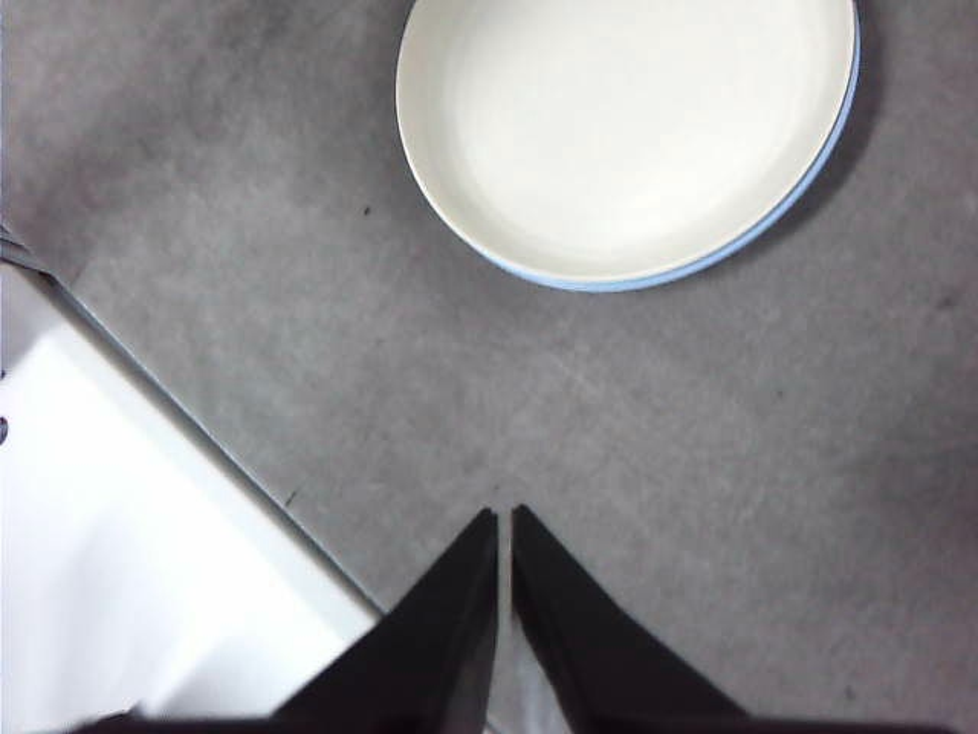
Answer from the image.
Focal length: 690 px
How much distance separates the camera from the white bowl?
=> 33.7 centimetres
